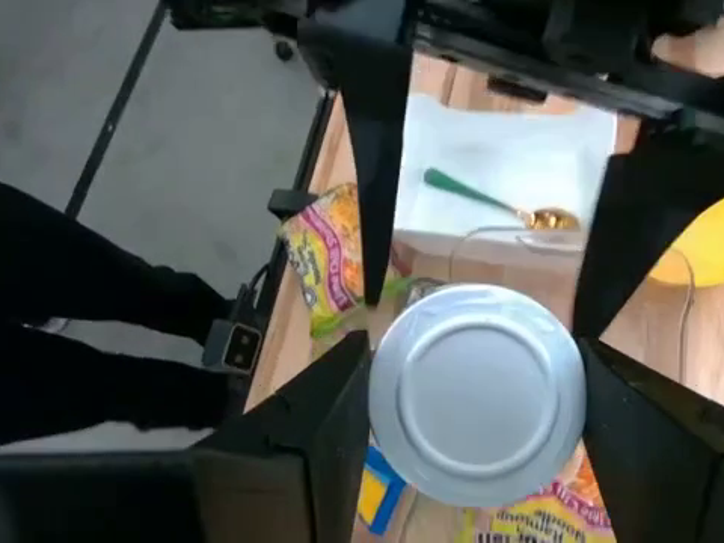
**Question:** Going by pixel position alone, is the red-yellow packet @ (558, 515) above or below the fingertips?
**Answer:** Below

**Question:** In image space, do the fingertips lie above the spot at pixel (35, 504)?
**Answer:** Yes

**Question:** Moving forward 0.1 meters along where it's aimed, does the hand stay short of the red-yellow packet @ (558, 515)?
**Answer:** Yes

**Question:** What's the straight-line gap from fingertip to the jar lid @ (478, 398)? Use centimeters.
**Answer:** 1.6 centimeters

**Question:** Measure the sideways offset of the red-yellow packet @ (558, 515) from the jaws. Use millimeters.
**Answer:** Right 80 millimeters

